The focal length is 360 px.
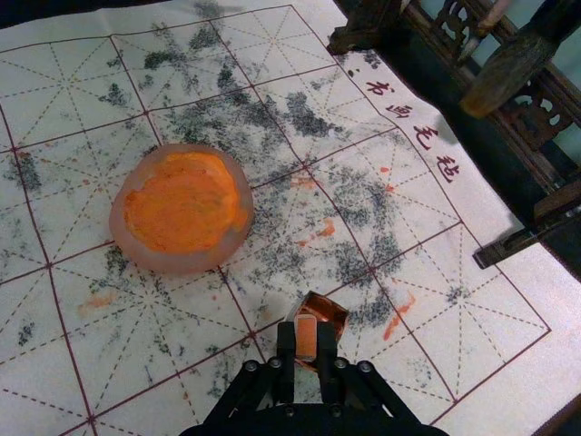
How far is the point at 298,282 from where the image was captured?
0.249 metres

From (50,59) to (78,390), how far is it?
269 millimetres

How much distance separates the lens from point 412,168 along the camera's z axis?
12.08 inches

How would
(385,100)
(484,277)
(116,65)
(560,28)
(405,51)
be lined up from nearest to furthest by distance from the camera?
(560,28) < (484,277) < (116,65) < (385,100) < (405,51)

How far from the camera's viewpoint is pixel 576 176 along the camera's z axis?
23.9 cm

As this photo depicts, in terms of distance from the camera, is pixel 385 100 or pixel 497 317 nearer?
pixel 497 317

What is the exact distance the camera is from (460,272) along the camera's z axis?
0.901 feet

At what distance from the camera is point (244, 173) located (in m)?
0.267

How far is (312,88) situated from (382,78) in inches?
3.07

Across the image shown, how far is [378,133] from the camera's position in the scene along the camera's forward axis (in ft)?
1.046

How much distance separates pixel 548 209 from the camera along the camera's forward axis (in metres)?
0.254

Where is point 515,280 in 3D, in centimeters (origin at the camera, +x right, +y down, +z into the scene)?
(17.8, 4.9, 27.8)

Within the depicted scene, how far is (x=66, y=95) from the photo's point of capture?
0.953ft

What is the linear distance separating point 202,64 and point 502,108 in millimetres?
260

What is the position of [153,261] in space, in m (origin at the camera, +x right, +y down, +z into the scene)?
(-0.086, 0.027, 0.227)

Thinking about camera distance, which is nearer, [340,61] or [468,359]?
[468,359]

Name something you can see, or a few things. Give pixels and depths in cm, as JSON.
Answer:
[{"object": "glossy brown holder", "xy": [329, 313], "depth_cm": 20.3}, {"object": "block", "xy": [306, 337], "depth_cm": 15.2}]

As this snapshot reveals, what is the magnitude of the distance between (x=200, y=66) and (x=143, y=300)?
0.720 ft
